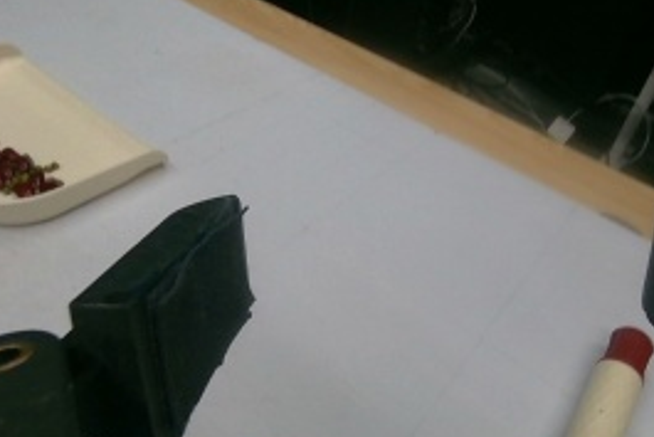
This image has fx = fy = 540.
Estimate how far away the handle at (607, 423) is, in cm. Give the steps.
Physical size ≈ 2.3 cm
Edge pixels: (576, 411), (626, 431)
Size in pixels = √((626 - 576)² + (431 - 411)²) = 54 px
Depth = focal length · physical size / size in pixels = 540 · 2.3 / 54 = 23.0 cm
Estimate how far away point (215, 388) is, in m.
0.24
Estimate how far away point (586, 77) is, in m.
1.73
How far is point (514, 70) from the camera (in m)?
1.98
